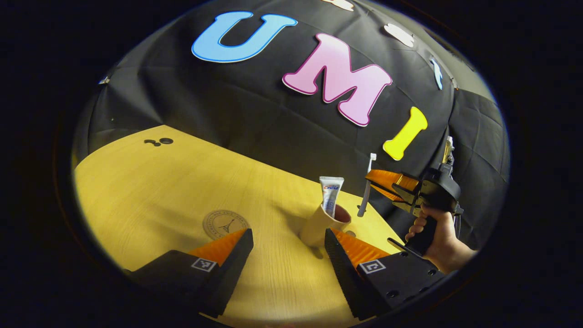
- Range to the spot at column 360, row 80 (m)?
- Seen from the camera, the spot at column 360, row 80 lies at a depth of 0.38 metres.
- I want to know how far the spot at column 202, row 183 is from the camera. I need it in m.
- In camera coordinates, the spot at column 202, row 183 has a depth of 0.30 metres.
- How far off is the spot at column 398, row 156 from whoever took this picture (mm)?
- From where the picture was taken, the spot at column 398, row 156 is about 565 millimetres away.
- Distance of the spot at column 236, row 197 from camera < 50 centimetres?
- yes
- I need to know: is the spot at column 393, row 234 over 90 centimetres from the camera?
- no
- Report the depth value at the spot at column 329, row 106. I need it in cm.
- The depth of the spot at column 329, row 106 is 44 centimetres.
